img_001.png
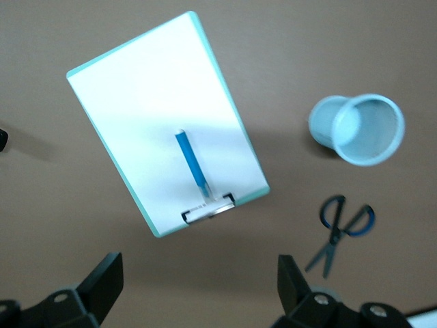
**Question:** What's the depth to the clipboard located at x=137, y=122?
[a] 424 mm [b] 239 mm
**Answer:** [a]

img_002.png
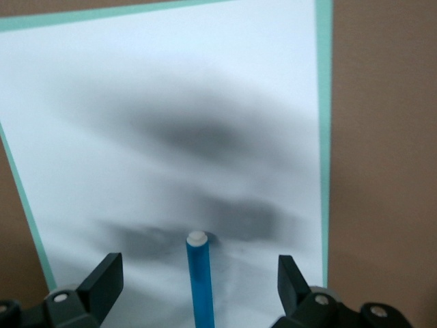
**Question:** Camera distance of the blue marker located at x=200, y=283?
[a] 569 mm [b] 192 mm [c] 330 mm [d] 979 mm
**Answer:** [b]

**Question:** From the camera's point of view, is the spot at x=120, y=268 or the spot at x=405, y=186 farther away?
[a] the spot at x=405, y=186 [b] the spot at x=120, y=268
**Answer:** [a]

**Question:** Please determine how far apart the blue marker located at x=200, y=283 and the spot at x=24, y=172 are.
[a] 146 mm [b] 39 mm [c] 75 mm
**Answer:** [a]

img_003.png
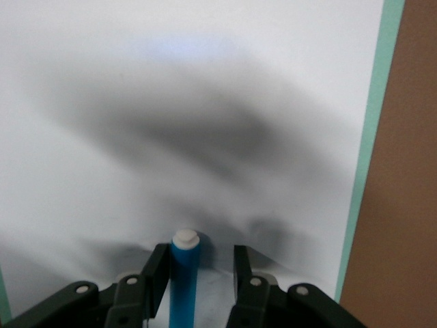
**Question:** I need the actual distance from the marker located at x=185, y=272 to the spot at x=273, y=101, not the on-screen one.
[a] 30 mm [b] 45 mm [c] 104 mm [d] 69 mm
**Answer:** [c]

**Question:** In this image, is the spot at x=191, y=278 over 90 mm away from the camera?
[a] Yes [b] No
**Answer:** [a]

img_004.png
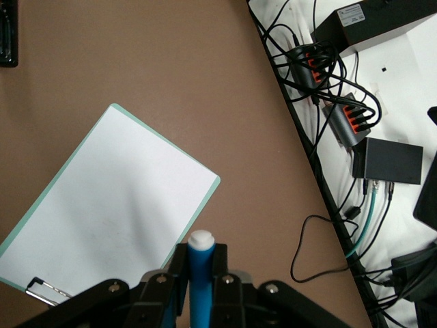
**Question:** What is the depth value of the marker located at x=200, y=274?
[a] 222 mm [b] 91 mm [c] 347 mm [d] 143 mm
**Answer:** [d]

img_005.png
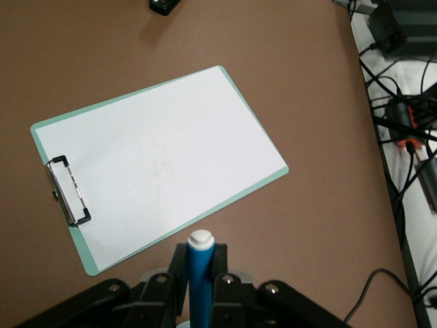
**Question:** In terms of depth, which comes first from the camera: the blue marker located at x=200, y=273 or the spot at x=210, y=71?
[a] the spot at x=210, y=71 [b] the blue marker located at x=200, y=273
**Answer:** [b]

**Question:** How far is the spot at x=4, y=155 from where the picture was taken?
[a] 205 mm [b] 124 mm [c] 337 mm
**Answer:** [c]

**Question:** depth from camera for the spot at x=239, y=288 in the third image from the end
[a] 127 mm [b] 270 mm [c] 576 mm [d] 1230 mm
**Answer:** [a]

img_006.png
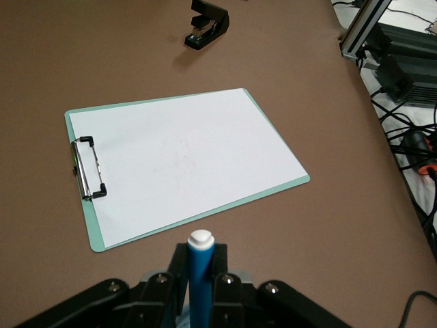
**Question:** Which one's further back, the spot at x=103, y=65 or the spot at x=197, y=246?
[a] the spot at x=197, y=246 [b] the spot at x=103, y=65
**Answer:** [b]

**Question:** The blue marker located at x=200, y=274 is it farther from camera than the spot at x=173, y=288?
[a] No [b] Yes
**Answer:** [b]

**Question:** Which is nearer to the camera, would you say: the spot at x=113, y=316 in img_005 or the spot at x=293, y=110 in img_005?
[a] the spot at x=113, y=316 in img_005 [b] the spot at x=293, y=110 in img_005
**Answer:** [a]

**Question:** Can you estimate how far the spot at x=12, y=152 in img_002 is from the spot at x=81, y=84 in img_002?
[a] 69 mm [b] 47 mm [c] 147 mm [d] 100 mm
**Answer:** [a]

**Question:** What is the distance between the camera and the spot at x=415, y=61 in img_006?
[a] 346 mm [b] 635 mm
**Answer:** [b]

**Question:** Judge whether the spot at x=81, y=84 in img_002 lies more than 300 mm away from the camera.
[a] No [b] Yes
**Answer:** [a]

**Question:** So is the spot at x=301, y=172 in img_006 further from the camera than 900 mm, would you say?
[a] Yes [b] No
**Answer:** [b]

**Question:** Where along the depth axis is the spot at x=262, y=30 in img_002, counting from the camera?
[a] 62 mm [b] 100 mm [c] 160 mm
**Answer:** [c]

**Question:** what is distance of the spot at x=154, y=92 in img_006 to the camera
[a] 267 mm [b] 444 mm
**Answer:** [b]

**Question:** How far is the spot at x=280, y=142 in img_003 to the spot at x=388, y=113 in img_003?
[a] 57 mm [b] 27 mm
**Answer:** [a]

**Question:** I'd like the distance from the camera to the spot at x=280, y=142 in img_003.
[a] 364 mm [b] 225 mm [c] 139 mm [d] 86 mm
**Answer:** [c]

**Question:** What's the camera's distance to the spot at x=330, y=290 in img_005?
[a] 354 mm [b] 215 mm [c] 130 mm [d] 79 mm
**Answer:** [a]

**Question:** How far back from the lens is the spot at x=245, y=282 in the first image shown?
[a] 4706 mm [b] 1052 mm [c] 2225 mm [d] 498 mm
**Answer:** [d]

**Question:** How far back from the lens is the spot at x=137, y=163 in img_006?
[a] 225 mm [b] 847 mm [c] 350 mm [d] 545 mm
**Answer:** [c]

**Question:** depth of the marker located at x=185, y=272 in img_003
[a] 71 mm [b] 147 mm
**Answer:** [b]

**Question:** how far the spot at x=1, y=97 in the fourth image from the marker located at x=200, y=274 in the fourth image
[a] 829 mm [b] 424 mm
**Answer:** [b]

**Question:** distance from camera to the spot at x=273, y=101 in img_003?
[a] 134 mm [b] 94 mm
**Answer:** [a]

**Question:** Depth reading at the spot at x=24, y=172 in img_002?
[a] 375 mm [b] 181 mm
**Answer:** [b]

